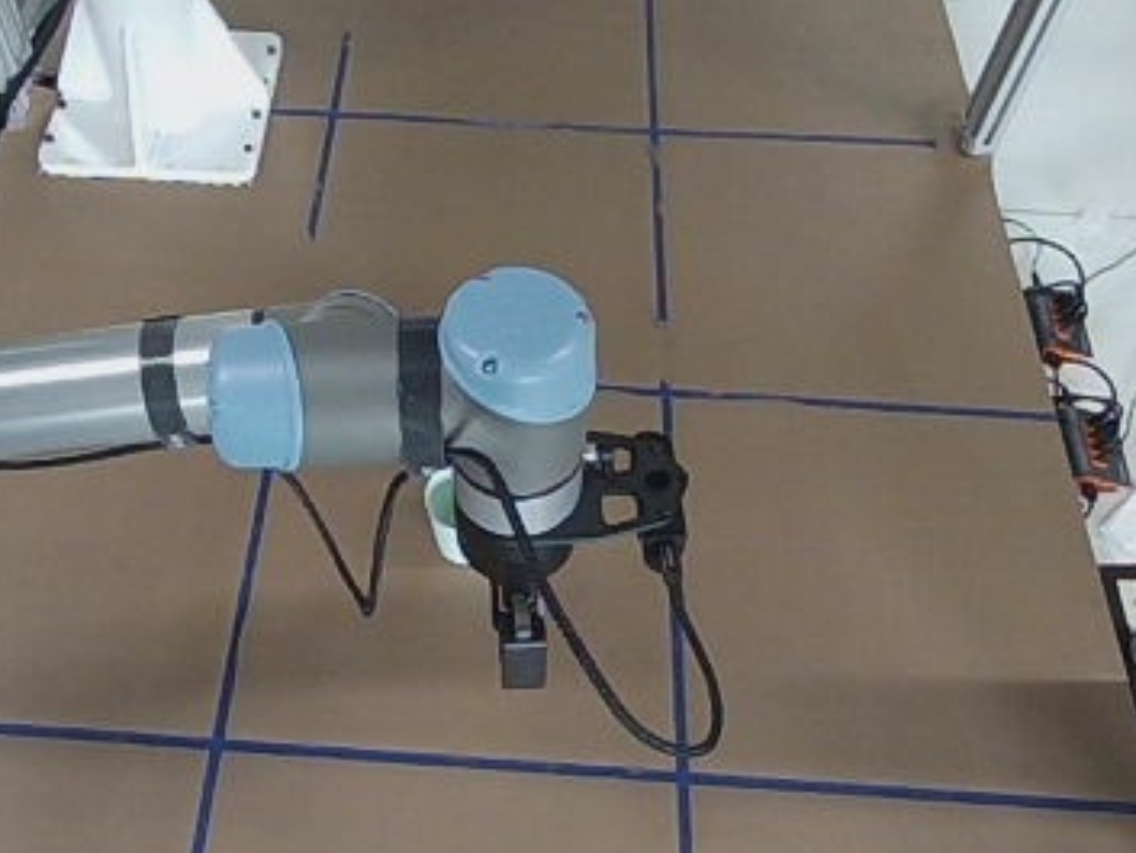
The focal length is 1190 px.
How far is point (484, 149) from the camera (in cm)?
144.8
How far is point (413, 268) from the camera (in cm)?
133.1
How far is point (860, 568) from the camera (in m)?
1.122
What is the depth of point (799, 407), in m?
1.226
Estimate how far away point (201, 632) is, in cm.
108.0
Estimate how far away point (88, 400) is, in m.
0.713
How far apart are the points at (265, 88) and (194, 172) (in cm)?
15.7
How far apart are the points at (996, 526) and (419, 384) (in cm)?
79.6
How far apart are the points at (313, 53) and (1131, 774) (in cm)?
121.1
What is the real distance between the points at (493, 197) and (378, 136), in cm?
17.2
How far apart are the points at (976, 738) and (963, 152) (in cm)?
73.0
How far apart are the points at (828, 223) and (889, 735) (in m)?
0.612
